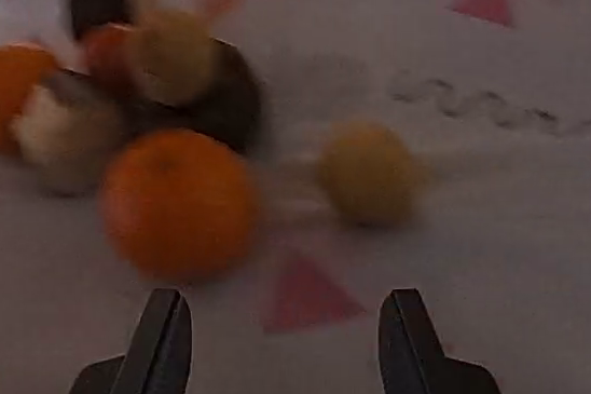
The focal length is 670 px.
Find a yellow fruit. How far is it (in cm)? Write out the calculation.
Position in the image: (369, 176)
Edges: (329, 137), (410, 219)
Size in pixels = sqrt((410 - 329)^2 + (219 - 137)^2) = 115 px
Physical size: about 3.0 cm
Depth = focal length * physical size / size in pixels = 670 * 3.0 / 115 = 17.5 cm
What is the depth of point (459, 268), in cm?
16.1
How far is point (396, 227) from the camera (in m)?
0.17
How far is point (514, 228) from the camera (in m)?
0.17
